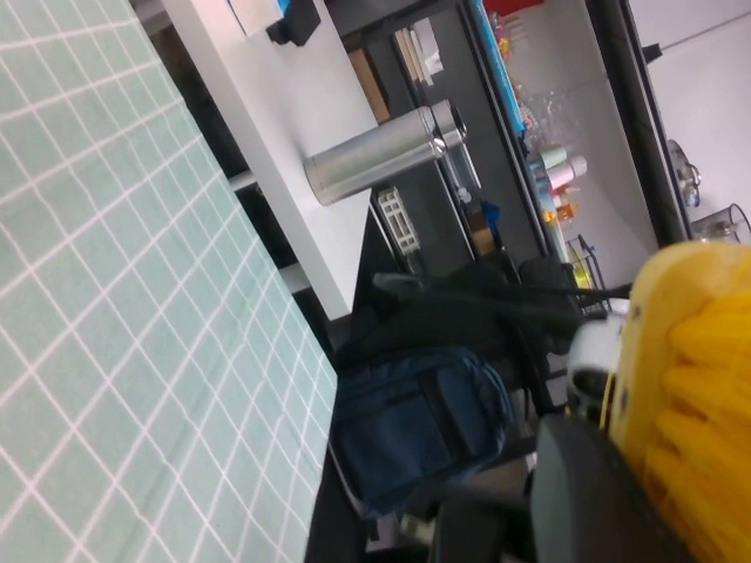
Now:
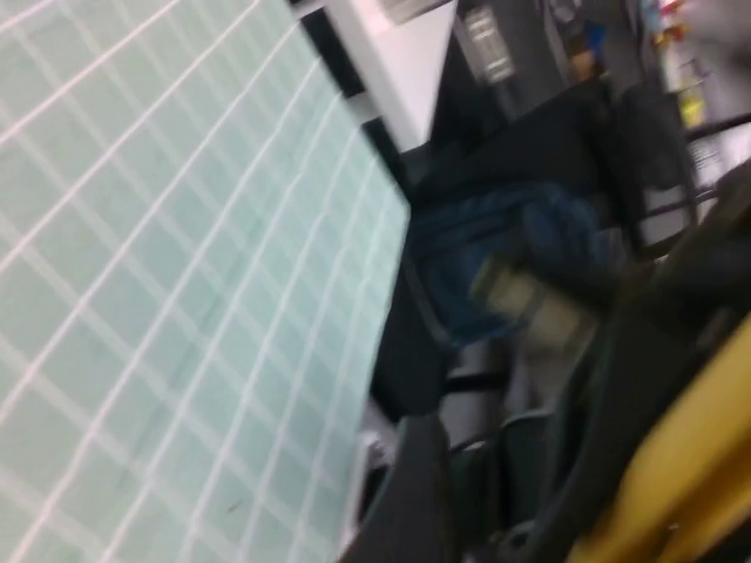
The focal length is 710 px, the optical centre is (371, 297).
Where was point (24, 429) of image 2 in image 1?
out of view
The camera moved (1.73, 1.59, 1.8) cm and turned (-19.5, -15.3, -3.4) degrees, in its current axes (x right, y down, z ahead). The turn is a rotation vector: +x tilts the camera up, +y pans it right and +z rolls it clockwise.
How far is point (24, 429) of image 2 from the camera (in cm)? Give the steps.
Same point in image 1: out of view, so can't triangulate
Depth ≈ 32.7 cm
